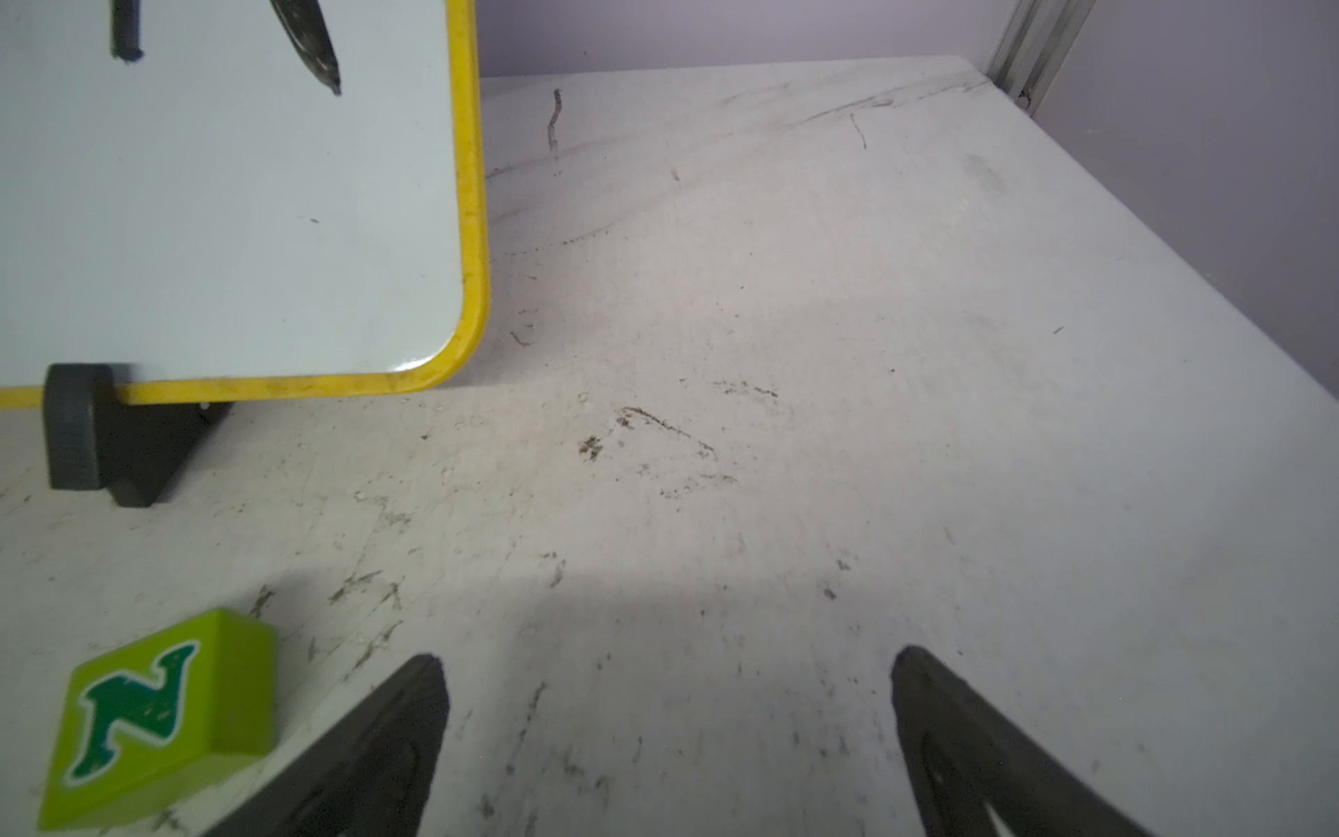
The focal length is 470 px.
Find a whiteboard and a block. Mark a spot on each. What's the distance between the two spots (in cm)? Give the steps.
Whiteboard: pixel (230, 222), depth ≈ 12.5 cm
Block: pixel (169, 707), depth ≈ 9.6 cm
Offset in the image plane ≈ 10.5 cm
Depth offset = 12.5 - 9.6 = 2.9 cm
Distance = √(offset in the image plane² + depth offset²) = √(10.5² + 2.9²) = 10.9 cm
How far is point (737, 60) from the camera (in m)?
0.336
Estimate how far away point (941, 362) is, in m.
0.173
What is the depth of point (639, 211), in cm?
22.4
